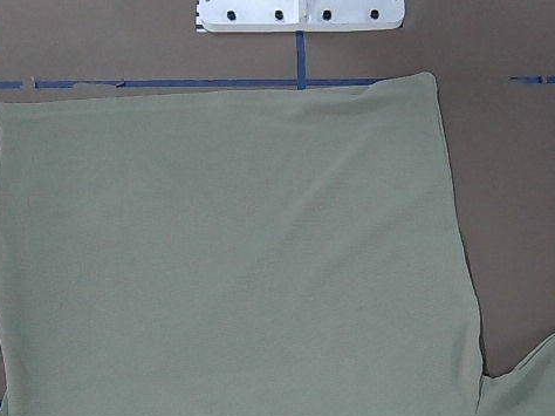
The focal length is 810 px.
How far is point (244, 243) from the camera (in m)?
0.898
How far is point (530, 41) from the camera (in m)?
1.044
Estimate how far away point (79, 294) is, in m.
0.864
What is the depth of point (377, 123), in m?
0.971
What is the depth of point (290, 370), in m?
0.837
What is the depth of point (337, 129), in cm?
96.4
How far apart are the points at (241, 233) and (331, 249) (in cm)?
10.2
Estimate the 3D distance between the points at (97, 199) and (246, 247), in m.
0.180
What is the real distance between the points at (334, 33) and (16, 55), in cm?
39.4
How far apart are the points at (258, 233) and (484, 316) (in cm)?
26.7
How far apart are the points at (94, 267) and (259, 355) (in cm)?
20.8
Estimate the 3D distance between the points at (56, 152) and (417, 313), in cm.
45.5
